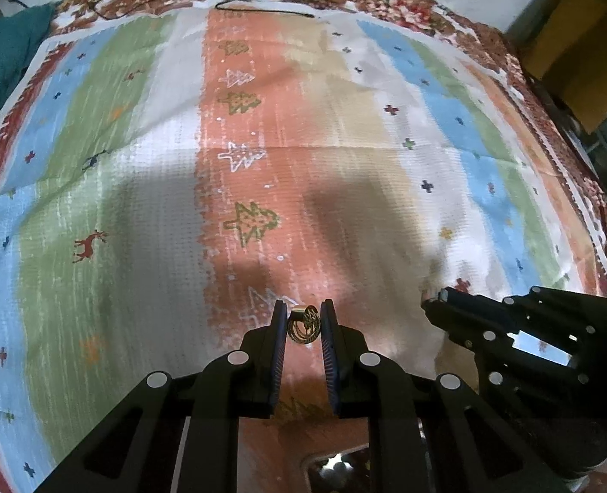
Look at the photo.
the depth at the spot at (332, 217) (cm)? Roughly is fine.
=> 22
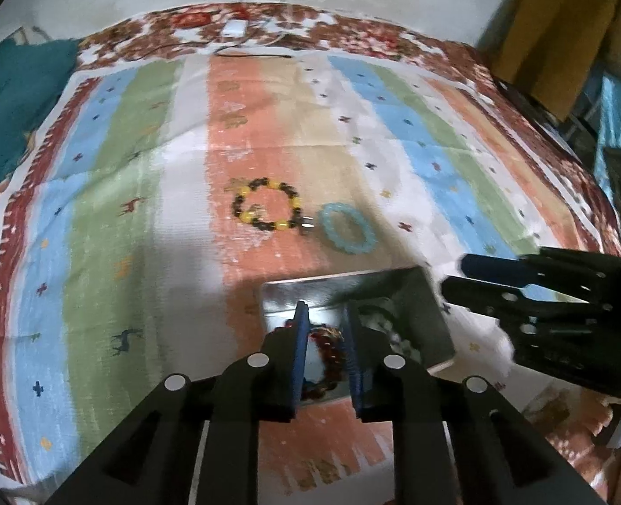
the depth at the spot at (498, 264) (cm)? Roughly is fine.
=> 15
